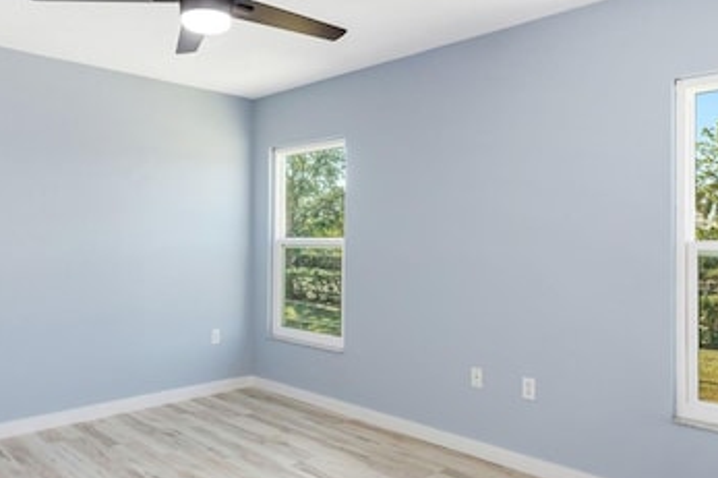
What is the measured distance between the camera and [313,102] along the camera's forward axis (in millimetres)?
4639

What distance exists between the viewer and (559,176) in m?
3.27

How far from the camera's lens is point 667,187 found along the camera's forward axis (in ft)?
9.53

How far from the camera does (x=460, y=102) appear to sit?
12.2 feet

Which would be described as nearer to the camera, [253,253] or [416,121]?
[416,121]

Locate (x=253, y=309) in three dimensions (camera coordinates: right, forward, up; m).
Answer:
(-0.99, 5.09, -0.65)

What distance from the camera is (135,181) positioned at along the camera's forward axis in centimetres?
430

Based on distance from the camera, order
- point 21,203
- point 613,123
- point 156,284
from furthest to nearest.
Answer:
point 156,284, point 21,203, point 613,123

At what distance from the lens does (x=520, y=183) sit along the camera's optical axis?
3431 mm

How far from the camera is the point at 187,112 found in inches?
183

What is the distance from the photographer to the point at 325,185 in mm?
4712

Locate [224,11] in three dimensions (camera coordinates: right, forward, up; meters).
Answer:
(-0.54, 2.21, 0.90)

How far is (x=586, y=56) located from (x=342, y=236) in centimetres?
212

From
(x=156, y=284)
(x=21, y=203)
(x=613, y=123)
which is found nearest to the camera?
(x=613, y=123)

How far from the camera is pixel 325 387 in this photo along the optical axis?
175 inches

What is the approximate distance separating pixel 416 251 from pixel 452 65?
124cm

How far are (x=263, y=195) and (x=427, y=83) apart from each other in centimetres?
187

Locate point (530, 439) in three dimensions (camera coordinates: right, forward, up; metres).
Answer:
(0.98, 3.31, -1.16)

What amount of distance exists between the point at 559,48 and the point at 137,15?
7.82ft

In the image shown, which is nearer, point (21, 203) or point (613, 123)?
point (613, 123)

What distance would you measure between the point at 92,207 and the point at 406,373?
260 centimetres

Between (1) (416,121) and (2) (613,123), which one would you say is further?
(1) (416,121)

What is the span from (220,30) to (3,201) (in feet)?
7.56
